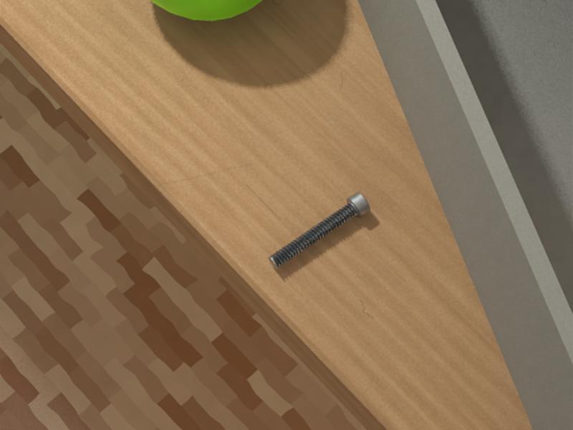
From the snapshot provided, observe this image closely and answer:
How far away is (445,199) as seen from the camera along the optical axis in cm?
48.1

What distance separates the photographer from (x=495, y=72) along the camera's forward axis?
51.0cm

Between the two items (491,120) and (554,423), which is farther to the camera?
(491,120)

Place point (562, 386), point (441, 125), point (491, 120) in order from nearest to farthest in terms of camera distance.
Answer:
point (562, 386) < point (441, 125) < point (491, 120)

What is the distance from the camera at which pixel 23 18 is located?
526mm

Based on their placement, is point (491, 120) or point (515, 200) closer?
point (515, 200)

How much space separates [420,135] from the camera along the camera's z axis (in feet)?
1.60

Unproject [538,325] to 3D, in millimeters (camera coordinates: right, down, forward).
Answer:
(82, 36, 409)

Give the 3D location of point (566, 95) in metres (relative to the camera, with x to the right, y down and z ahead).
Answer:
(0.113, -0.048, 0.505)

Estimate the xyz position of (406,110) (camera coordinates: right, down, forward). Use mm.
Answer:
(48, -42, 500)

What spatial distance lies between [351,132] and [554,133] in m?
0.08

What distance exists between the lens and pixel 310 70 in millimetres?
515

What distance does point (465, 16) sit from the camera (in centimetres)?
52.1

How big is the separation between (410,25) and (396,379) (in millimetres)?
130

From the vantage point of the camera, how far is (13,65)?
1330mm

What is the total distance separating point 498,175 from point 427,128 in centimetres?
6.8

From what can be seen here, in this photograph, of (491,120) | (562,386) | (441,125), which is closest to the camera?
(562,386)

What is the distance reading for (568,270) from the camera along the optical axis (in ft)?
1.56

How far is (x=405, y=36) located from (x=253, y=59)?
7.7 cm

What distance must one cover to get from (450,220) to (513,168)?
1.36 inches

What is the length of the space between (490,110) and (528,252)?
11.6cm

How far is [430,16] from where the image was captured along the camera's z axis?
1.432 ft

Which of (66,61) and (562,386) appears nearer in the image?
(562,386)
